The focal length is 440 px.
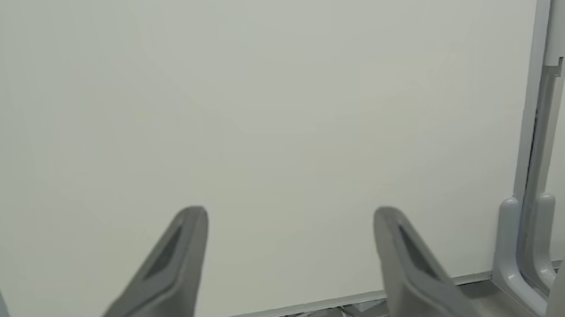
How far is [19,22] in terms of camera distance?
0.619 m

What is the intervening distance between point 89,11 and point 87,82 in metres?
0.099

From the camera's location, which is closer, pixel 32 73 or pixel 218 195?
pixel 32 73

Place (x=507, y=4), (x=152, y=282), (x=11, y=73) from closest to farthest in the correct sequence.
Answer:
(x=152, y=282) → (x=11, y=73) → (x=507, y=4)

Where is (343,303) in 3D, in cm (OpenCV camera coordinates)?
(12.2, 28.6, 83.9)

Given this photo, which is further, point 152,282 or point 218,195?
point 218,195

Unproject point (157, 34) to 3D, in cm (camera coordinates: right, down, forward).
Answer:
(-17.8, -17.8, 64.8)

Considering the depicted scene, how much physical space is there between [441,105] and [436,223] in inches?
8.97

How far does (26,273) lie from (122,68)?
15.18 inches

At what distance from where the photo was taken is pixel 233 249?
770mm

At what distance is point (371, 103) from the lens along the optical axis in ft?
2.376

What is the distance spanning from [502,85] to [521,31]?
93 millimetres

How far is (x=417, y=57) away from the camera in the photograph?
71.2cm

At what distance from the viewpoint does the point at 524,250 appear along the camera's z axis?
86.8 centimetres

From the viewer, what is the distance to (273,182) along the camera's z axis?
2.436 feet

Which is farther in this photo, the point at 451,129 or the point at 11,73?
the point at 451,129

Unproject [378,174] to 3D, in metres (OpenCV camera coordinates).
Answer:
(0.171, 0.028, 0.766)

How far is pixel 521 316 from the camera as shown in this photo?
834 millimetres

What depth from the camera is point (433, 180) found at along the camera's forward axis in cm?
78.7

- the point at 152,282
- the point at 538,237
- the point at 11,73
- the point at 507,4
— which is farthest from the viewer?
the point at 538,237

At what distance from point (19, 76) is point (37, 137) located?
9.1cm

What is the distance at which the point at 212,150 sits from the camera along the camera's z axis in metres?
0.710

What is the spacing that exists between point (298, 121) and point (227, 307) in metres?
0.374
